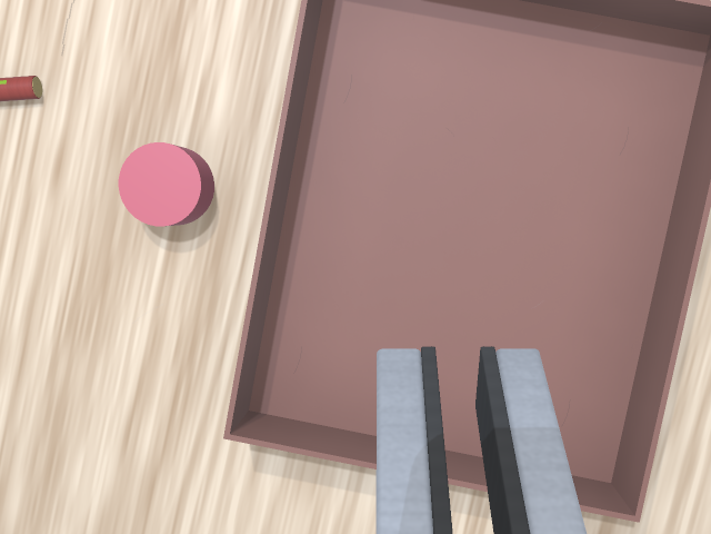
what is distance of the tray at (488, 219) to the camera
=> 35.5 centimeters
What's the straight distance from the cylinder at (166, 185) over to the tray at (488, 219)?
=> 14.4 centimeters
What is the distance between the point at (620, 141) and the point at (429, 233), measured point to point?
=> 9.5 centimeters
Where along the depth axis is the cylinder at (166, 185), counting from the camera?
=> 34.3 centimeters
